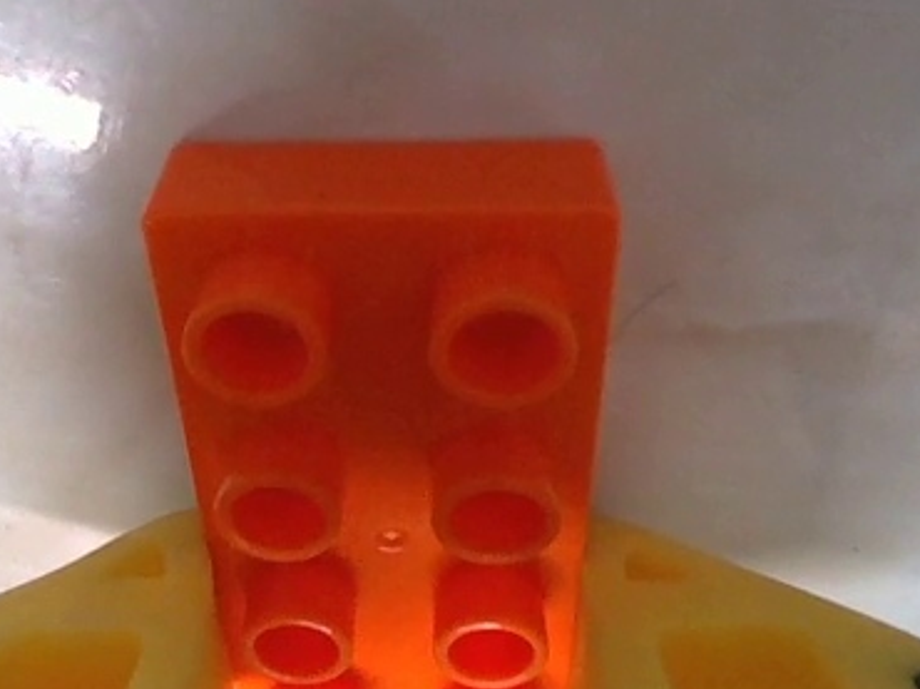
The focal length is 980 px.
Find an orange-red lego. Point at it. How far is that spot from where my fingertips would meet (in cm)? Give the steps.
Where the fingertips would meet: at (389, 571), depth ≈ 9.3 cm
Orange-red lego: at (386, 309), depth ≈ 6.8 cm
Ahead = object depth - fingertip depth = 6.8 - 9.3 = -2.5 cm
Right of the fingertips ≈ 0.0 cm
Down from the fingertips ≈ -2.8 cm
Total distance = sqrt(ahead^2 + right^2 + down^2) = sqrt((-2.5)^2 + 0.0^2 + (-2.8)^2) = 3.8 cm
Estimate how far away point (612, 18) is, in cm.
6.6
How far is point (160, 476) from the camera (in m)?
0.091
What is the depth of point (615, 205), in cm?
6.4
